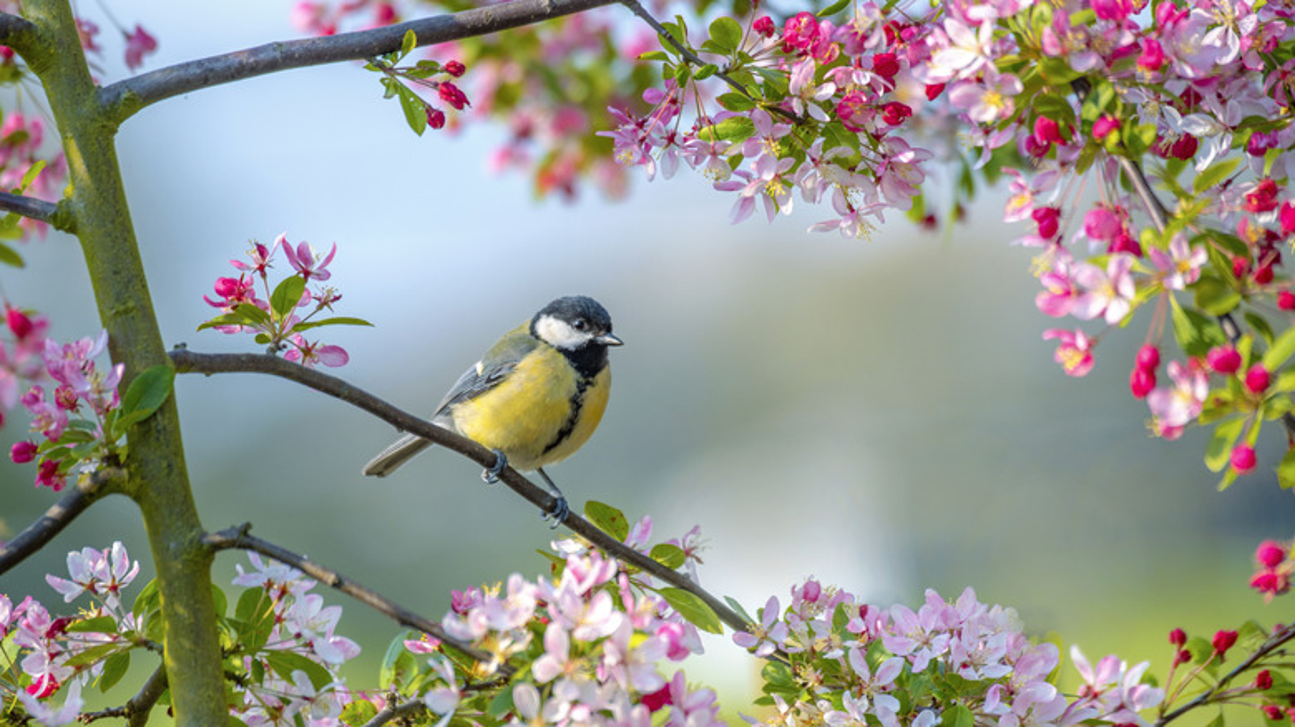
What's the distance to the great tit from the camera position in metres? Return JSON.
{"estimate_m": 0.727}
